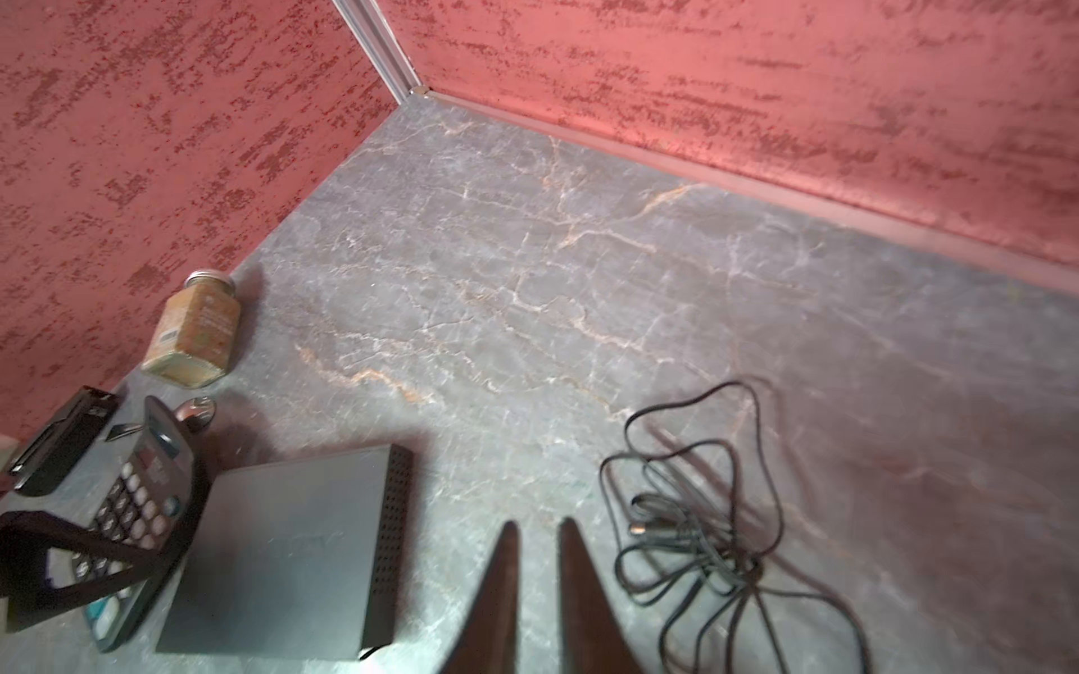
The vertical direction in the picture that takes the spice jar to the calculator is down.
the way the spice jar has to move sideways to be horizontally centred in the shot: right.
